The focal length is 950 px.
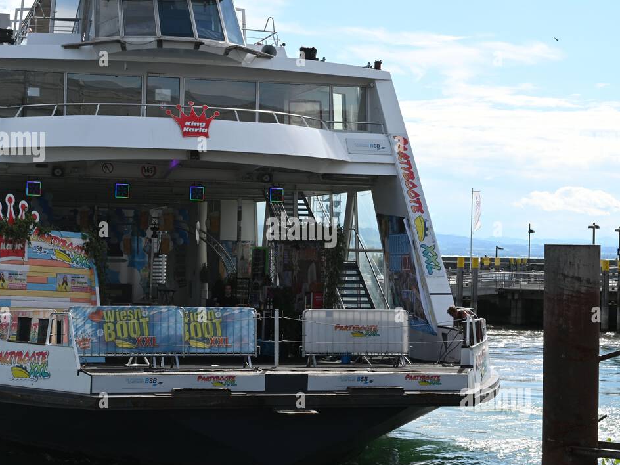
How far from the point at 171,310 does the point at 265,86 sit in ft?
14.8

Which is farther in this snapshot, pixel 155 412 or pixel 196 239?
pixel 196 239

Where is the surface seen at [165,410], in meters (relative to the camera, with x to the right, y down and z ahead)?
(-1.45, 1.79, 9.45)

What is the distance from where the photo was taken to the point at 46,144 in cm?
1222

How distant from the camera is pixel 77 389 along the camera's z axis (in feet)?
31.3

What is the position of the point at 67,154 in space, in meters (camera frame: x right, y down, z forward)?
(-3.17, -1.03, 12.41)

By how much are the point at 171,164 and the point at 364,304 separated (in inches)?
150

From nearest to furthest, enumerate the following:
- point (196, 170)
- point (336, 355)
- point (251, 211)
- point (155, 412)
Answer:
point (155, 412), point (336, 355), point (196, 170), point (251, 211)

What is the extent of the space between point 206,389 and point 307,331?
1.81 metres

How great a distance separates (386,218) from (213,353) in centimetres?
407

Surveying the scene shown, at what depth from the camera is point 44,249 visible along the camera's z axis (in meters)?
12.9

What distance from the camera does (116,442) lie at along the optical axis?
10153mm

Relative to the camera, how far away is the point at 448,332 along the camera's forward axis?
1196cm

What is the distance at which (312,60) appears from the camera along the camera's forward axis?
1345cm

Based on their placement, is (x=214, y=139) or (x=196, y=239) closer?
(x=214, y=139)

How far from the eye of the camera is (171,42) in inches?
512

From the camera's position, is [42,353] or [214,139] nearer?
[42,353]

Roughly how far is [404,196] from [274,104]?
243 cm

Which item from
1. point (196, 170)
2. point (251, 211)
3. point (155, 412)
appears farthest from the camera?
point (251, 211)

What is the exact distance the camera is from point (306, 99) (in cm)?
1382

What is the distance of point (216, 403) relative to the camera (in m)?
9.42

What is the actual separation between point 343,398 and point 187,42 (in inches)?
228

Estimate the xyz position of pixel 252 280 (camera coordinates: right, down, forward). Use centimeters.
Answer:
(-97, 81, 1591)
